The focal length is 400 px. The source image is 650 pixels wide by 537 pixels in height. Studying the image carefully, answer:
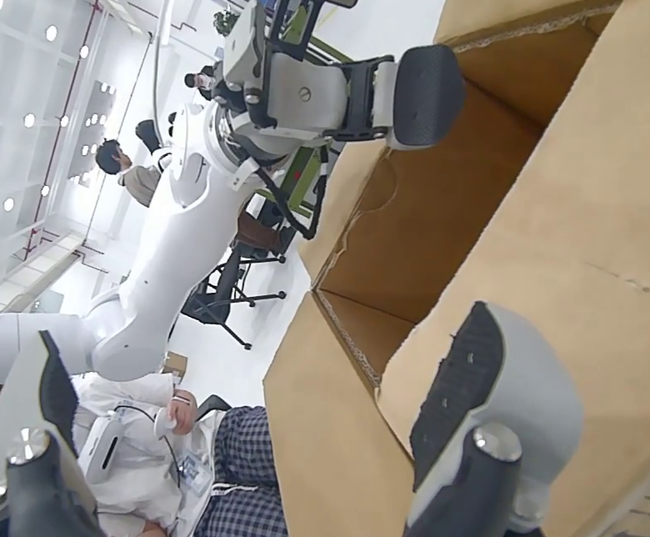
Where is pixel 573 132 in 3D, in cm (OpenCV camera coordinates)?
(10.7, -5.9, 18.9)

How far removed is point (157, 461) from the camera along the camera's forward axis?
3.057 ft

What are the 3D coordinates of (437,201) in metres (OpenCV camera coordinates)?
(0.104, -0.063, 0.402)

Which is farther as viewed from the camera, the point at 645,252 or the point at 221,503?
the point at 221,503

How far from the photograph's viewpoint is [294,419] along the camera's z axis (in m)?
0.32

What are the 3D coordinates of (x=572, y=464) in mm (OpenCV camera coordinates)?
(85, 67, 137)

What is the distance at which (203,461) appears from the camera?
945 mm

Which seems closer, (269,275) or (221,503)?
(221,503)

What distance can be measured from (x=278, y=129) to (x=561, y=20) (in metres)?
0.17

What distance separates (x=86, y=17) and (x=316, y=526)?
23.911ft

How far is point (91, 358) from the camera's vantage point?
1.475ft

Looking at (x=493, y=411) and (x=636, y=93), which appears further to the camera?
(x=636, y=93)

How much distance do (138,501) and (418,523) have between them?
1.06m

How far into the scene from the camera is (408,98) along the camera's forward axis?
0.859ft

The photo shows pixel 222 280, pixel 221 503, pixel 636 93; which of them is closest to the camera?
pixel 636 93

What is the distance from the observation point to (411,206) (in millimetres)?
397

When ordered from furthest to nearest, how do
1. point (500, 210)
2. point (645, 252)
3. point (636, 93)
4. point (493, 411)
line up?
point (500, 210) > point (636, 93) > point (645, 252) > point (493, 411)

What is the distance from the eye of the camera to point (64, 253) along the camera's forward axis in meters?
5.51

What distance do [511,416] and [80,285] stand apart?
21.586 ft

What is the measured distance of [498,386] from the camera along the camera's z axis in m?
0.08

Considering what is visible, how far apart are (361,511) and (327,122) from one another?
23.8cm

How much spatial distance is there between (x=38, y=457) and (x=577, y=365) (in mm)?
166

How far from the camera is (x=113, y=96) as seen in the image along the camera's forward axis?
18.521 ft
